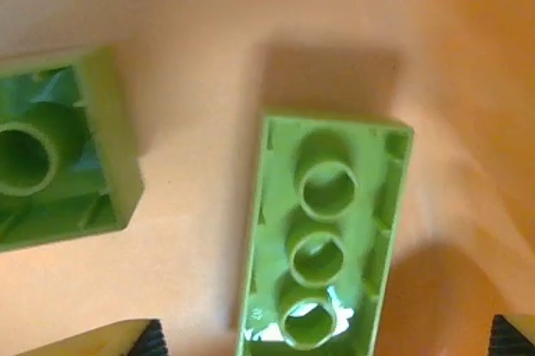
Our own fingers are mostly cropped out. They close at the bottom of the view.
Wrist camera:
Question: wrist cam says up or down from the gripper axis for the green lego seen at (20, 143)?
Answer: Up.

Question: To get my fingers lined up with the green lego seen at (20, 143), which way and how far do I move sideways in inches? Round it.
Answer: 2 inches to the left.

